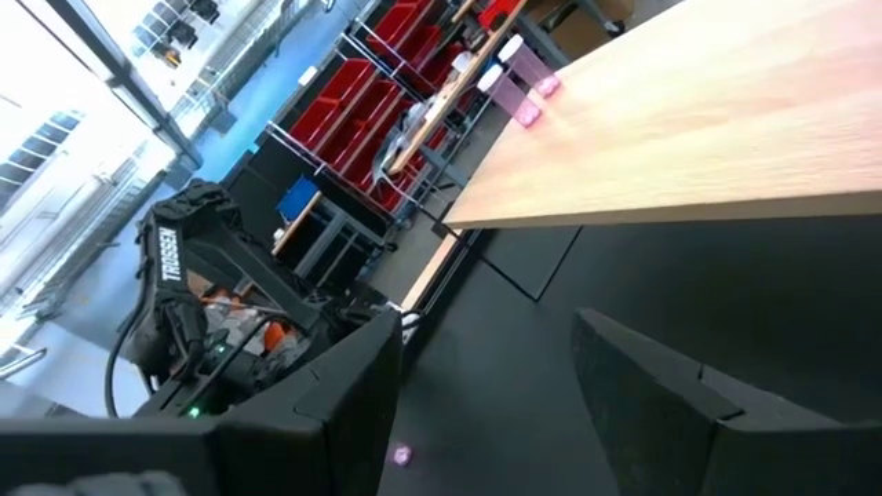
<question>how far left-right is the white cap @ x=516, y=42 relative to the hand
Give it in mm.</question>
<answer>right: 57</answer>
<question>Sideways distance, fingertips to the small pink bottle @ x=494, y=83? Give it in mm.</question>
<answer>right: 36</answer>
<question>Suppose you drive the end effector forward by 200 mm. Would you still come up short of the small pink bottle @ x=494, y=83?</question>
<answer>yes</answer>
<question>Would the white cap @ x=516, y=42 remain out ahead of the end effector after it moves 100 mm forward?</question>
<answer>yes</answer>
